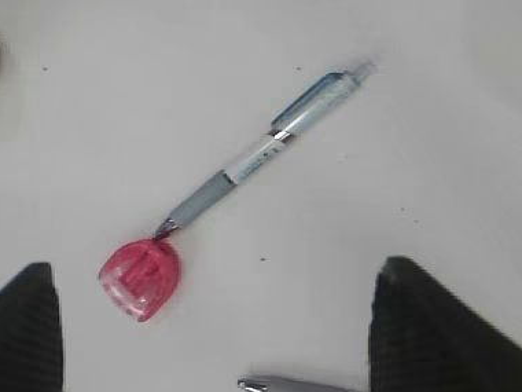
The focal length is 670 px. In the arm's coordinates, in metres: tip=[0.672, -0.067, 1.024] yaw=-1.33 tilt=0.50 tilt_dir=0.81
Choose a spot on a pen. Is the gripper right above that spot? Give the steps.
Pen: at (335, 87)
Where the gripper would land: (333, 180)
Error right in the image ~ 0.002 m
Error up in the image ~ 0.048 m
Image right, in the arm's axes = (cos(yaw), sin(yaw)) = (cos(-1.33), sin(-1.33)) = (0.238, -0.971)
Image up, in the arm's axes = (-sin(yaw), cos(yaw)) = (0.971, 0.238)
Move = error right * image right + error up * image up = 0.002 * (0.238, -0.971) + 0.048 * (0.971, 0.238) = (0.047, 0.009) m
Goal = tip + move = (0.672, -0.067) + (0.047, 0.009) = (0.719, -0.058) m
Distance to move = sqrt(0.047**2 + 0.009**2) = 0.048 m
Lined up (within 0.02 m)? 0.048 >= 0.02, so no
